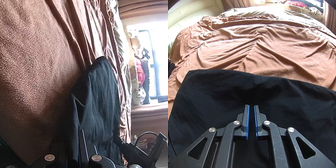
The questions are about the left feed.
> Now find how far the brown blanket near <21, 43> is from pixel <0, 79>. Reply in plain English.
As the crow flies, pixel <0, 79> to the brown blanket near <21, 43> is 3.8 centimeters.
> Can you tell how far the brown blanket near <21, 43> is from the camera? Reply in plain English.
From where the picture was taken, the brown blanket near <21, 43> is about 9.9 centimeters away.
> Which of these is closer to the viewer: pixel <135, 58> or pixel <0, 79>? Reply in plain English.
Pixel <135, 58> and pixel <0, 79> differ in depth, and the closer of them is pixel <0, 79>.
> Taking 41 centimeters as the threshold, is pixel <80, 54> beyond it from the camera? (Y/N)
N
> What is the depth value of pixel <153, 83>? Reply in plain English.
Pixel <153, 83> appears at a camera distance of 245.9 centimeters.
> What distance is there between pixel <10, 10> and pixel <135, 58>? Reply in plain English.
The actual distance between pixel <10, 10> and pixel <135, 58> is close to 181.3 centimeters.
